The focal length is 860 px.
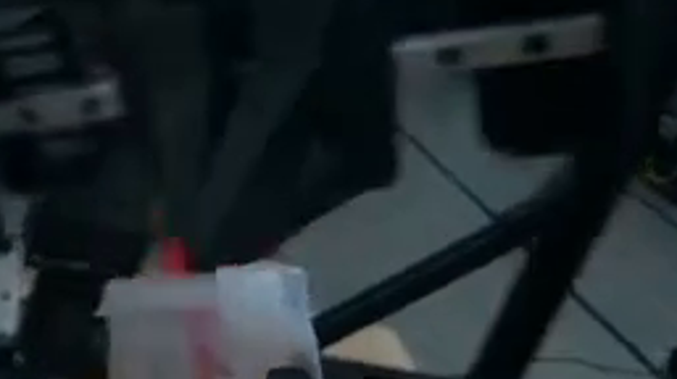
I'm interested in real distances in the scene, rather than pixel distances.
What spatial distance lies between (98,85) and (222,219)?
0.305 feet

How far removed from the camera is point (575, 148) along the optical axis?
24.2cm

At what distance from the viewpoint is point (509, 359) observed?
716mm

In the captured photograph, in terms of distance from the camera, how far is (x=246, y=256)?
178mm

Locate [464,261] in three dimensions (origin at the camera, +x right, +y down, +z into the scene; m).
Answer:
(0.094, 0.056, 0.666)

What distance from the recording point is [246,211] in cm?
17.9

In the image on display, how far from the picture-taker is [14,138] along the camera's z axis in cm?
24.6

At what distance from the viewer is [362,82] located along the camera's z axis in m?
0.213

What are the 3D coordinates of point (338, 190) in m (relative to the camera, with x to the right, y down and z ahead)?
(-0.001, 0.001, 0.220)

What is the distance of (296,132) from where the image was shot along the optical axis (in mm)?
196

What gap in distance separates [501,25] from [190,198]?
93 millimetres

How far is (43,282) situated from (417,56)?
1.462ft

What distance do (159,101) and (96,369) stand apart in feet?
1.486

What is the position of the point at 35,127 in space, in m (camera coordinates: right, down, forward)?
(-0.090, -0.018, 0.246)

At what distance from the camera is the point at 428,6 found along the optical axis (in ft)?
0.729

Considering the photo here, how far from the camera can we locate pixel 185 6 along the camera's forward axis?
0.210m
